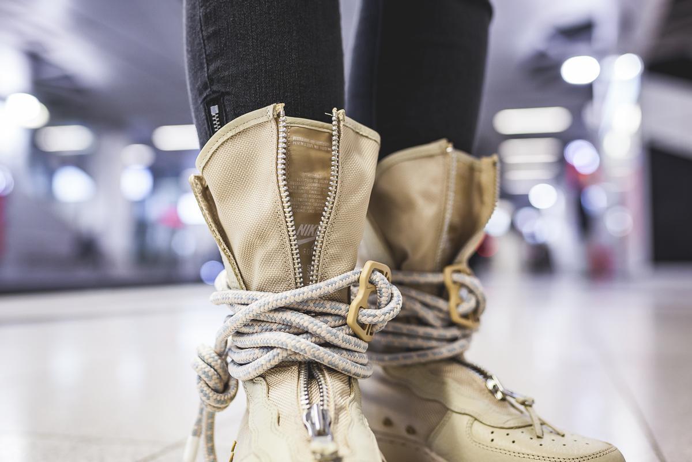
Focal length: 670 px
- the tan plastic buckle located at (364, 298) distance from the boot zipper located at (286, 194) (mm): 80
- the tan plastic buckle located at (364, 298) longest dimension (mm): 47
